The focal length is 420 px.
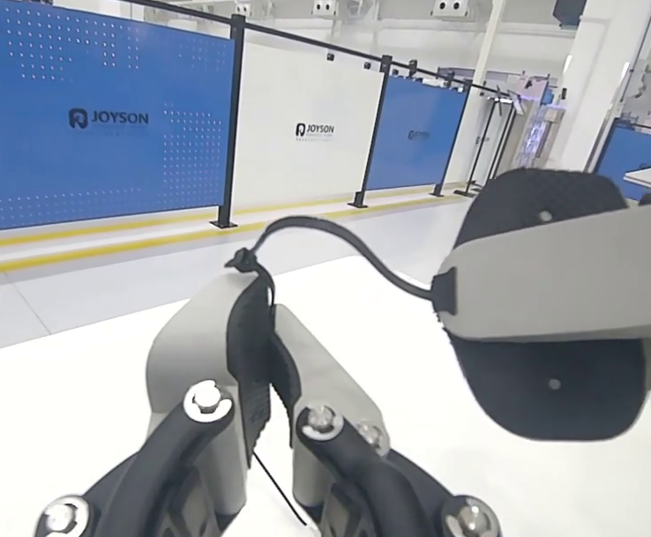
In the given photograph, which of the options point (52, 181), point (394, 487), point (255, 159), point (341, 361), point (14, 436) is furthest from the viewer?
point (255, 159)

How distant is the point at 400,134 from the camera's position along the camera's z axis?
3.775m

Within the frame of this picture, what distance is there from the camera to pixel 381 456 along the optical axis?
8.0 cm

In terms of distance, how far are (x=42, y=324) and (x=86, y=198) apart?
0.772 meters

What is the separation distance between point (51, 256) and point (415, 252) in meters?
2.246

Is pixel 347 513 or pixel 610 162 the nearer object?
pixel 347 513

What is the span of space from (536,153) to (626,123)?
90.4 cm

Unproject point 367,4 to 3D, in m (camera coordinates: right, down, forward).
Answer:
(0.494, -3.213, 5.448)

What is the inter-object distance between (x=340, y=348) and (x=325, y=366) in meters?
0.418

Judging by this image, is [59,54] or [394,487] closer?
[394,487]

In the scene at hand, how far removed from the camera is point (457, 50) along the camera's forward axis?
527.6 cm

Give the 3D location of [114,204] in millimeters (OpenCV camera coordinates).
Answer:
(-1096, -346, 2103)

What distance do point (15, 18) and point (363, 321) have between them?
75.20 inches

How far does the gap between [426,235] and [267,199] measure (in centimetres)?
128.7

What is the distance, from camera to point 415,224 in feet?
12.076

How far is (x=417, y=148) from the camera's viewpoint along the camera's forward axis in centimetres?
401.3

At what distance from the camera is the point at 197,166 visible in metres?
2.396

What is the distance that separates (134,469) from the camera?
0.214 feet

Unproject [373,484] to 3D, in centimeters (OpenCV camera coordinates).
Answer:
(0.9, 3.8, 7.2)

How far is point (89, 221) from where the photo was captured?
219.0 centimetres

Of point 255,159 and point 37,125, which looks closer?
point 37,125

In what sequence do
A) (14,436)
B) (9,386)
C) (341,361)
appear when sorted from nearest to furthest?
1. (14,436)
2. (9,386)
3. (341,361)

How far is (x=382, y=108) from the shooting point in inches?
137.56
